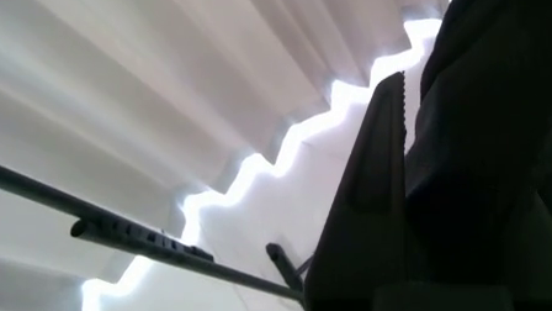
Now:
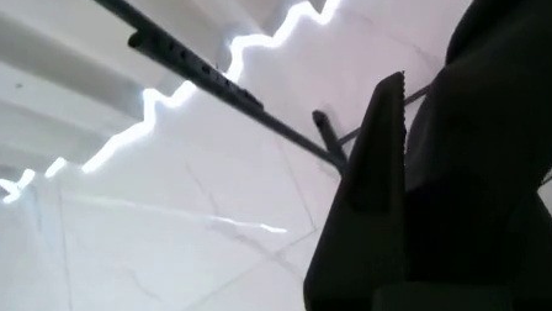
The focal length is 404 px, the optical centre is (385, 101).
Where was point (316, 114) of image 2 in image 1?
[269, 247]
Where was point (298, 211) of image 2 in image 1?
out of view
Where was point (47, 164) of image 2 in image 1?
out of view
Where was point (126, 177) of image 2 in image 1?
out of view
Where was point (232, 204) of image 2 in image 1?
out of view
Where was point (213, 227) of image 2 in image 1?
out of view
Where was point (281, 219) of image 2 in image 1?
out of view
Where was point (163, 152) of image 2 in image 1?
out of view
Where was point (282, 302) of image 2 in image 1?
out of view
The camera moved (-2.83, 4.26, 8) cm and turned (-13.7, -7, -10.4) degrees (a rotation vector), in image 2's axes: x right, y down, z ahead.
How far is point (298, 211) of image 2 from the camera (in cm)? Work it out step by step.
Match in image 1: out of view, so can't triangulate
Estimated depth ≈ 114.6 cm
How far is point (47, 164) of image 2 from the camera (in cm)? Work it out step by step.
Match in image 1: out of view, so can't triangulate
Estimated depth ≈ 143.2 cm
